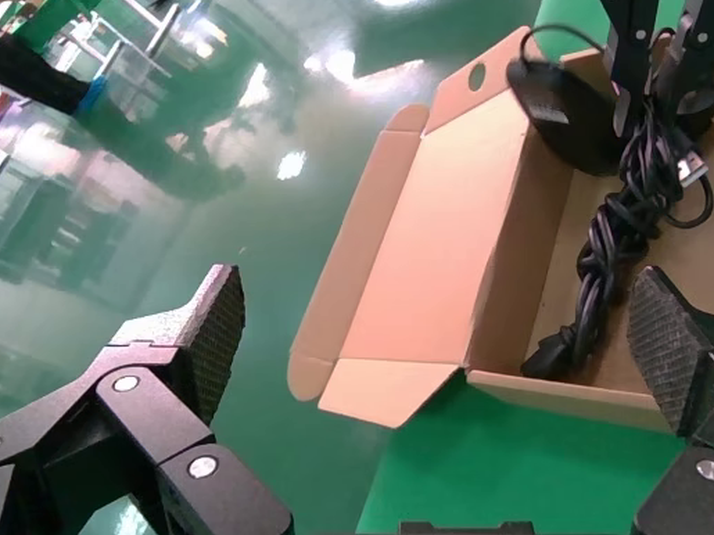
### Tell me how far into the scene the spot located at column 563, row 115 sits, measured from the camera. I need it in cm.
Looks like 36.5 cm.

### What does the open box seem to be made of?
It seems to be made of brown cardboard.

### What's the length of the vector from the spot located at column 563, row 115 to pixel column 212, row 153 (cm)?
roughly 234.4 cm

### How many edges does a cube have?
Twelve edges

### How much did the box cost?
The photo can't show what the box cost.

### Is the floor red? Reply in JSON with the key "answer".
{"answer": "no"}

